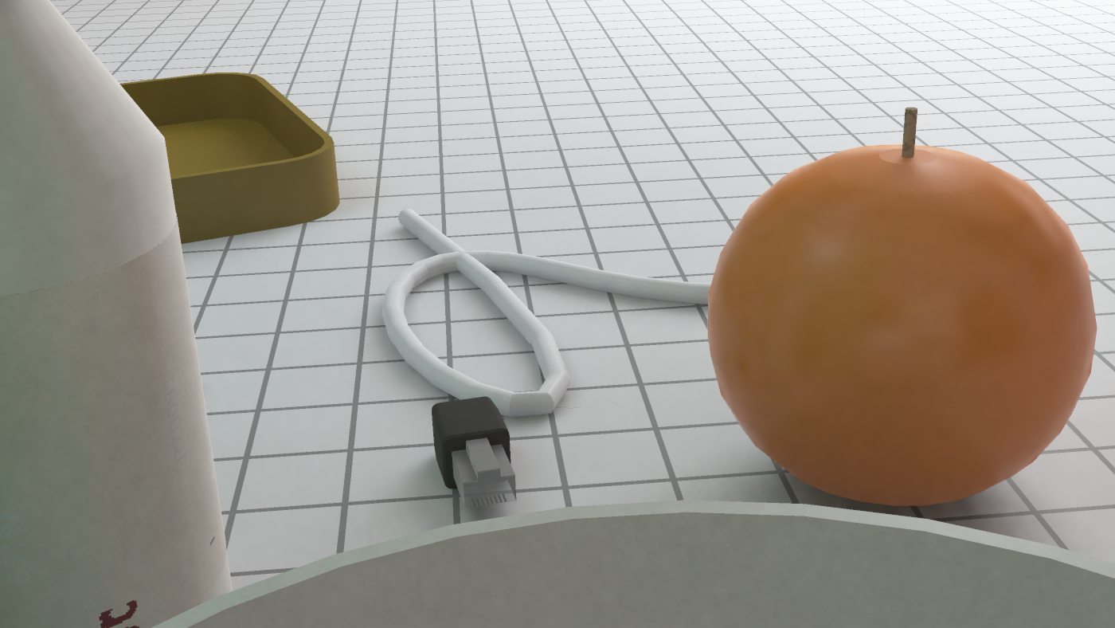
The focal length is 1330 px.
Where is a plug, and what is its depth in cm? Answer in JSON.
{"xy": [474, 451], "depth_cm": 29.7}
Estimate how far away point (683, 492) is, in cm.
30.2
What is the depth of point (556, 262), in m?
0.421
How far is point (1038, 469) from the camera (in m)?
0.307
